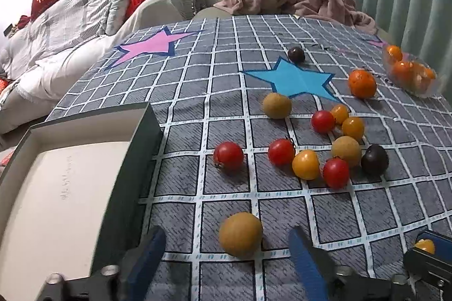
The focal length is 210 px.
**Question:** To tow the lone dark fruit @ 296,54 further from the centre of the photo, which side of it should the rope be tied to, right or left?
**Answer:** right

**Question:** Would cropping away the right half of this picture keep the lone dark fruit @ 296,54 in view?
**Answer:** no

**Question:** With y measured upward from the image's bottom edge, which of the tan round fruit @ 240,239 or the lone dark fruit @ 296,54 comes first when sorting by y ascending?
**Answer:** the tan round fruit

